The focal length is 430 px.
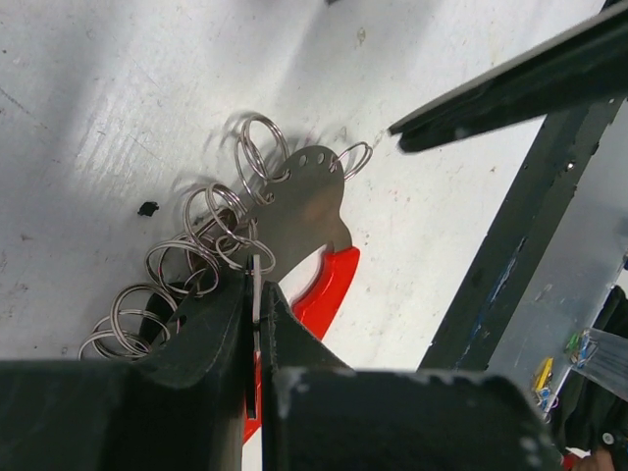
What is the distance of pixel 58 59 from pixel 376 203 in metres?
0.145

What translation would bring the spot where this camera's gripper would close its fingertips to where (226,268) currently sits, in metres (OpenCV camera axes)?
(-0.011, -0.007, 0.001)

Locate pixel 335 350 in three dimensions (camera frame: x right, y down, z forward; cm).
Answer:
(1.1, 6.0, 22.4)

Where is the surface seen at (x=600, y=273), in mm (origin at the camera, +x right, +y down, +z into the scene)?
(398, 53, 631)

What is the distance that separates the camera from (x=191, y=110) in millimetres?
125

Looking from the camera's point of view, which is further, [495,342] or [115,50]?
[495,342]

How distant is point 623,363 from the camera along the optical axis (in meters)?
0.591

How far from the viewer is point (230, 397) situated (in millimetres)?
80

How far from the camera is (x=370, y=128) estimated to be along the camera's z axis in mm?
185

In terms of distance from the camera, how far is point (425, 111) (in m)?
0.106

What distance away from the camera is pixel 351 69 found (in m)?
0.166

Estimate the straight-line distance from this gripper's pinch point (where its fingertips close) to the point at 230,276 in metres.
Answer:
0.011

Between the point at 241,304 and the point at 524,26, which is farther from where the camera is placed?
the point at 524,26

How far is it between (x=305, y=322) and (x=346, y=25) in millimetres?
122

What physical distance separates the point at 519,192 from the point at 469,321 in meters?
0.103

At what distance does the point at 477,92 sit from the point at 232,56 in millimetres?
73

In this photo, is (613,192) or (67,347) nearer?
(67,347)

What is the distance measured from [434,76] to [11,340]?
0.199m

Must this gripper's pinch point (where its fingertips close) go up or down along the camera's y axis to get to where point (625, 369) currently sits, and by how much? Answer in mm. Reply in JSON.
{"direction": "down", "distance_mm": 155}

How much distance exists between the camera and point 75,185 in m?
0.108

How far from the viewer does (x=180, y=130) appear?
4.89 inches

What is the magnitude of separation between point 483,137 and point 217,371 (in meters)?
0.236

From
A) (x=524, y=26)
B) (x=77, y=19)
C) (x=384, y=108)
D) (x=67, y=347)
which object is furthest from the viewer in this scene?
(x=524, y=26)

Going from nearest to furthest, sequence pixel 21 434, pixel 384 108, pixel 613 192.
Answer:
pixel 21 434, pixel 384 108, pixel 613 192

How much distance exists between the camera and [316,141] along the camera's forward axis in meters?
0.165

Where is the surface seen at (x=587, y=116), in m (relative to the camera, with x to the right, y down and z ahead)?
(0.220, -0.096, 0.365)

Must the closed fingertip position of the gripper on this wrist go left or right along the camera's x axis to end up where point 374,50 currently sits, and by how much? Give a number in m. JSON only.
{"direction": "right", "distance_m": 0.044}
